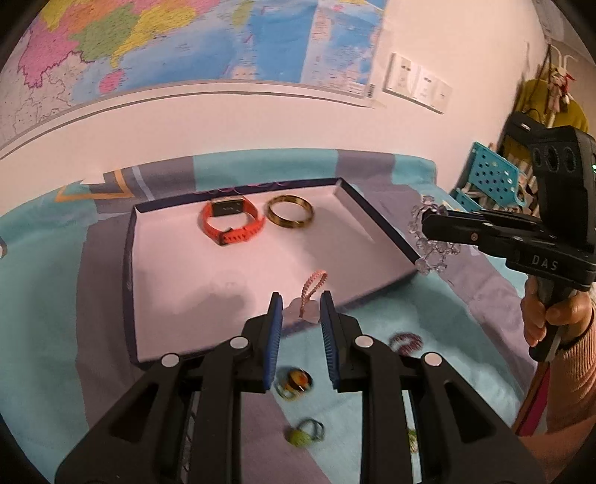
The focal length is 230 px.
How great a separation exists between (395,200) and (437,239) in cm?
27.5

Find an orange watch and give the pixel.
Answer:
(231,223)

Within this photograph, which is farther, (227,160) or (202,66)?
(227,160)

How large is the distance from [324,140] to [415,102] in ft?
0.851

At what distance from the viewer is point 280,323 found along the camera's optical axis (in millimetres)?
103

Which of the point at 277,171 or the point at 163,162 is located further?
the point at 277,171

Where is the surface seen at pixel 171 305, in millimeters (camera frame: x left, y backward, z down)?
(115, -177, 58)

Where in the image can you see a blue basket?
(492,175)

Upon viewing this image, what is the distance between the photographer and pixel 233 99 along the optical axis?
0.891 ft

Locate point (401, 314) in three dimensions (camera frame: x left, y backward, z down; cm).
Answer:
(-10.8, -21.9, 7.8)

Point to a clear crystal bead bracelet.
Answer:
[432, 242]

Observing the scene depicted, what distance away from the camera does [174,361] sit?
0.065m

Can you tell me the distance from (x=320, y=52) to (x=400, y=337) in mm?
399

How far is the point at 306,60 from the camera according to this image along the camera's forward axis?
267mm

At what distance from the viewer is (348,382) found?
0.067 meters

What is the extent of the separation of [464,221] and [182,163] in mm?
337

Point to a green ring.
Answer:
[304, 436]

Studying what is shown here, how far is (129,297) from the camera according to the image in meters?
0.148

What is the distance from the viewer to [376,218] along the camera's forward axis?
0.298m

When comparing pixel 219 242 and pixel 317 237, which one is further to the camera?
pixel 317 237

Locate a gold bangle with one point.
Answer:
[291,212]

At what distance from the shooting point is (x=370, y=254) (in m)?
0.276

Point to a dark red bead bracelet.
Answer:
(406, 343)
